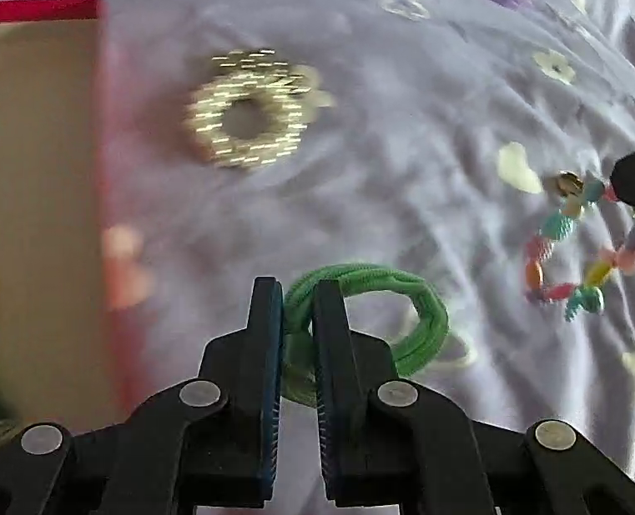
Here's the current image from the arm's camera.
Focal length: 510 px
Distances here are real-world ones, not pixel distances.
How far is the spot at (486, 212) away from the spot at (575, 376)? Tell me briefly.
Straight line: 103mm.
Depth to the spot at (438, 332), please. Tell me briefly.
132mm.
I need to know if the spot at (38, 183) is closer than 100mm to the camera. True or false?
False.
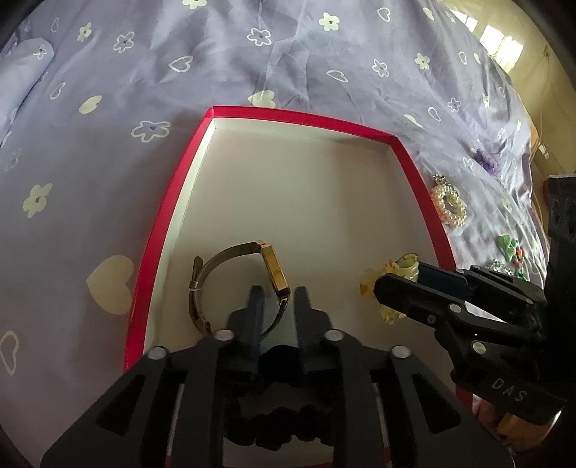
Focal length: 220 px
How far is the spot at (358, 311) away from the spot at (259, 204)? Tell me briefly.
Straight line: 105mm.
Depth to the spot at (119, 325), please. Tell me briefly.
100mm.
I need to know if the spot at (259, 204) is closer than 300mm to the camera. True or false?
True.
